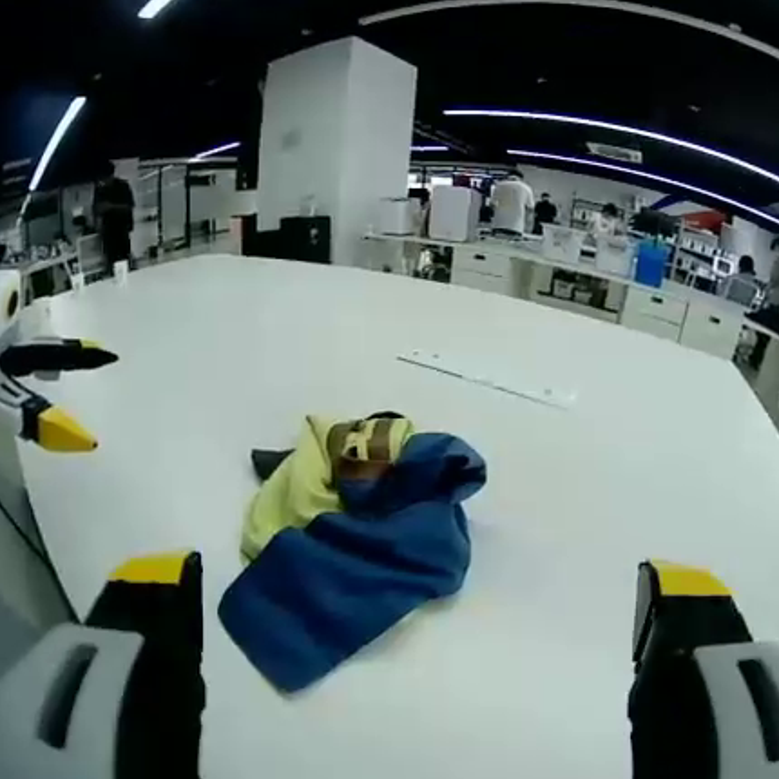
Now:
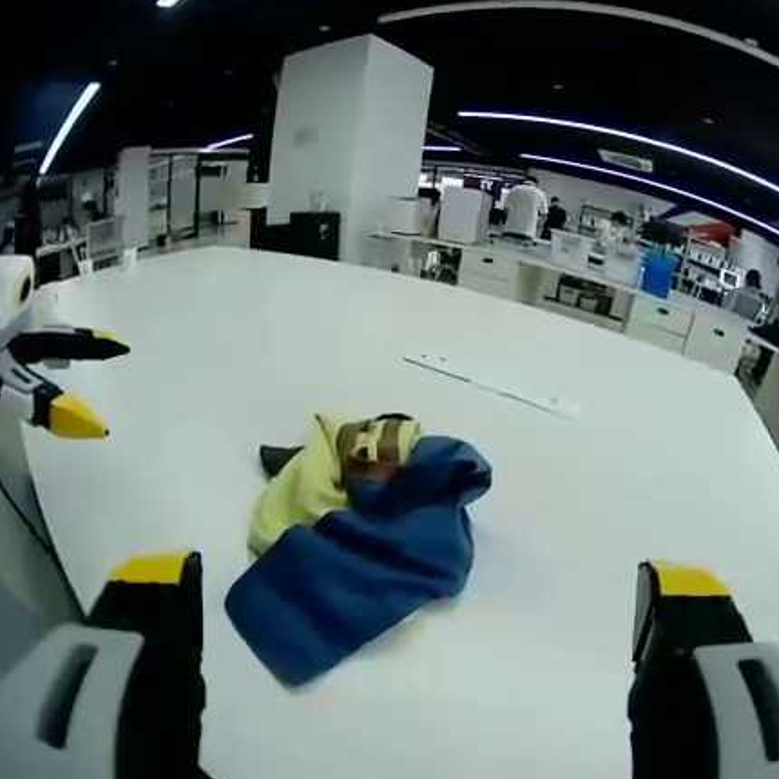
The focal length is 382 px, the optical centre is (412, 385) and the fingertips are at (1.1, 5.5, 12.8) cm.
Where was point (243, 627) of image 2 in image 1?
[236, 633]
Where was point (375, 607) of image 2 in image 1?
[370, 608]
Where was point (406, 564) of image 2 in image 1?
[400, 562]
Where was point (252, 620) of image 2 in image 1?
[246, 625]
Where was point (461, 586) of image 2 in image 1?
[458, 584]
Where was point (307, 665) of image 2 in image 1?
[301, 670]
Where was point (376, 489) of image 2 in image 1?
[368, 488]
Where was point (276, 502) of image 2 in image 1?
[267, 505]
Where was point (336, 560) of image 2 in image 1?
[328, 562]
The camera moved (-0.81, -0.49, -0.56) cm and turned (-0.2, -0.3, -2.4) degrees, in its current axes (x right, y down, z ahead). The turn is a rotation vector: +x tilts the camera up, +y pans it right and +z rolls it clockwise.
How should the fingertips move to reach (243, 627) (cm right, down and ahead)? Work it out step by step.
Same point in image 1: (236, 633)
Lens distortion: too large to triangulate
Depth ≈ 20.4 cm
Right of the camera ≈ -11.6 cm
Down from the camera ≈ 16.6 cm
From the fingertips = (right, down, depth) - fingertips = (-11.6, 16.6, 20.4) - (1.1, 5.5, 12.8) = (-12.7, 11.1, 7.6) cm
Between the fingers? no
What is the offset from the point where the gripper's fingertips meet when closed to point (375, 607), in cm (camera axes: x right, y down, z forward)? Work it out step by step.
Same point in image 1: (370, 608)
Lens distortion: too large to triangulate
Depth ≈ 21.7 cm
Right of the camera ≈ -2.4 cm
Down from the camera ≈ 14.5 cm
From the fingertips = (right, down, depth) - fingertips = (-2.4, 14.5, 21.7) - (1.1, 5.5, 12.8) = (-3.5, 9.0, 8.9) cm
Between the fingers? no
